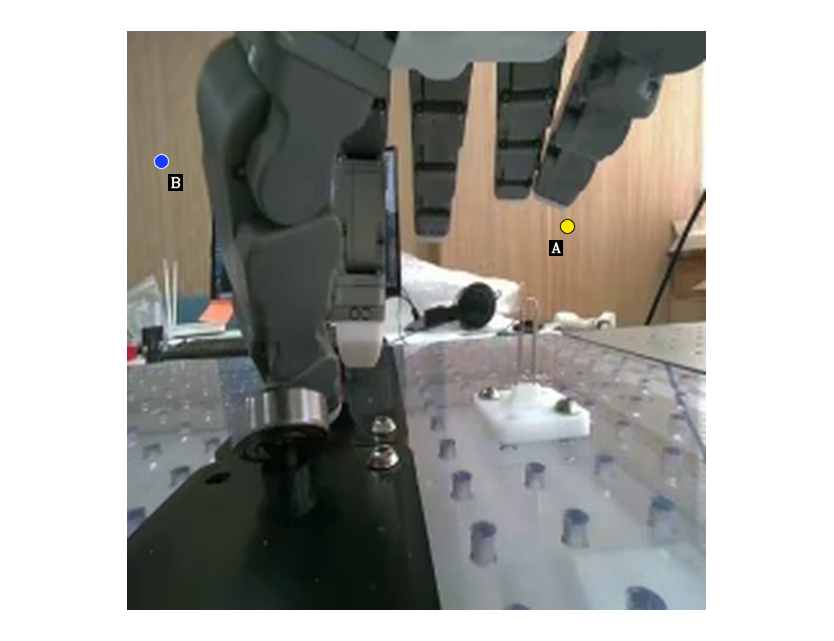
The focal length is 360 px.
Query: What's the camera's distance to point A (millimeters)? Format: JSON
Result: {"result_mm": 2731}
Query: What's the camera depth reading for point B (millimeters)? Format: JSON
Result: {"result_mm": 2506}
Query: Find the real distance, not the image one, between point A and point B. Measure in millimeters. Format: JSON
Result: {"result_mm": 3009}
